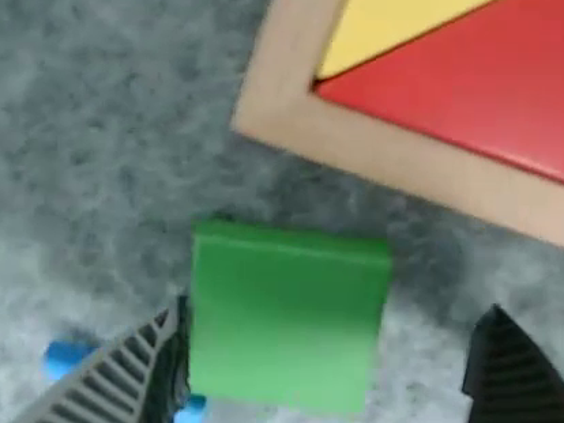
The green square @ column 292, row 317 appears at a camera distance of 0.110 m.
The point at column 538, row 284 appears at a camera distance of 0.117 m.
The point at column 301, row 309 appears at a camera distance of 0.110 m.
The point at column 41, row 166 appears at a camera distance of 0.110 m.
